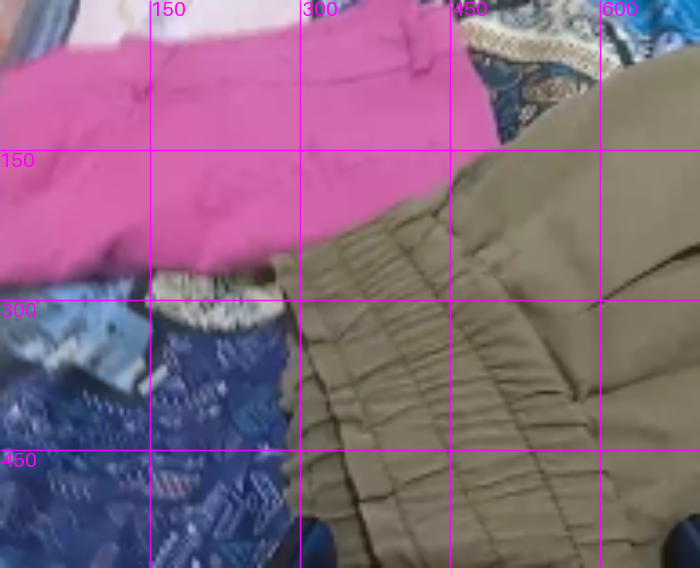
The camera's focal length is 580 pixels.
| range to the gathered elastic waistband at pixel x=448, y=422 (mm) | 126 |
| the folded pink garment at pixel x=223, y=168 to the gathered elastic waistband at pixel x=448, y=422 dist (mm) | 173 |
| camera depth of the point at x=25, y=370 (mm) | 190 |
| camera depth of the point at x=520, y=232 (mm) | 159 |
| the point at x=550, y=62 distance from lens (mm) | 253 |
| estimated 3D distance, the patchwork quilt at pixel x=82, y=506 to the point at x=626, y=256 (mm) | 179 |
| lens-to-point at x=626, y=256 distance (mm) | 139 |
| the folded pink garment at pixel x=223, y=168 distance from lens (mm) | 254 |
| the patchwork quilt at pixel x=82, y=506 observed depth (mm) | 162 |
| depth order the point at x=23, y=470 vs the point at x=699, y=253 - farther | point at x=23, y=470 |
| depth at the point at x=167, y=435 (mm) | 182 |
